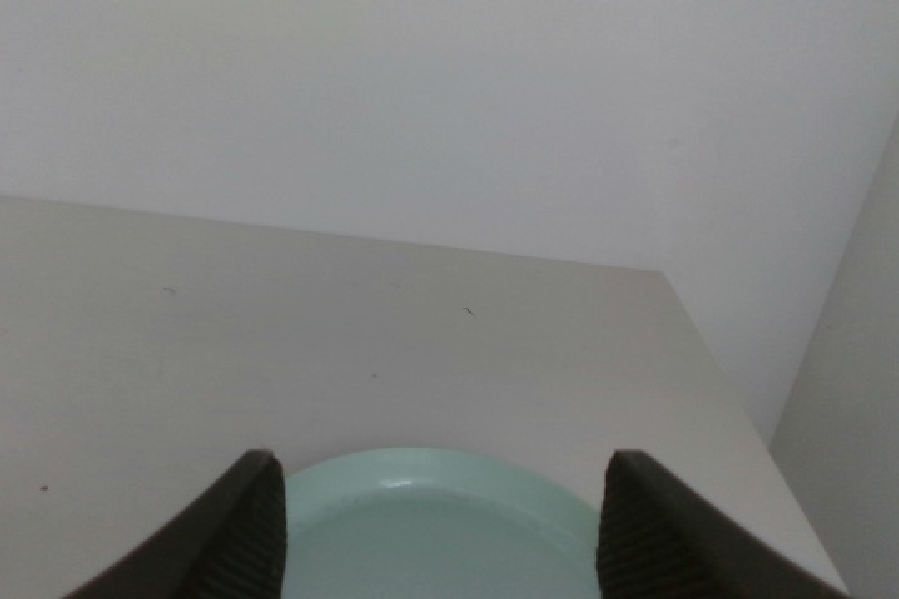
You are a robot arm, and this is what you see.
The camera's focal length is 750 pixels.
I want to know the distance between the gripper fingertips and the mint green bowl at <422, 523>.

23.8 cm.

